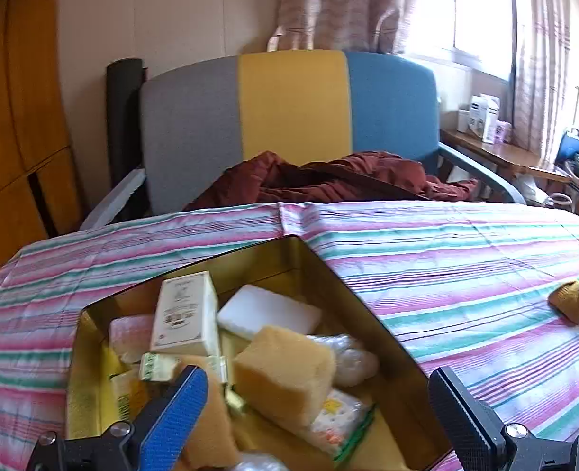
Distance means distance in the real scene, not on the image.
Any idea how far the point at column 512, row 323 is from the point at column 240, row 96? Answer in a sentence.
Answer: I'd say 1006mm.
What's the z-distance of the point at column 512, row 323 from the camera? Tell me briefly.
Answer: Estimated at 269mm.
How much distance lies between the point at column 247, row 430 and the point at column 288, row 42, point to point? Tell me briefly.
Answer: roughly 1298mm
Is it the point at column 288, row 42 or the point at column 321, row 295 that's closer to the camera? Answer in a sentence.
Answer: The point at column 321, row 295 is closer.
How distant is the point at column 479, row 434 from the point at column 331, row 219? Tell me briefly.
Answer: About 442mm, straight-line.
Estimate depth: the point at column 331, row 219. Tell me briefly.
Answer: 487mm, roughly.
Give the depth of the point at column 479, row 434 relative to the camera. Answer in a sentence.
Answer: It's roughly 54mm from the lens.
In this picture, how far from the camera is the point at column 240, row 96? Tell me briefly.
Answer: Estimated at 943mm.
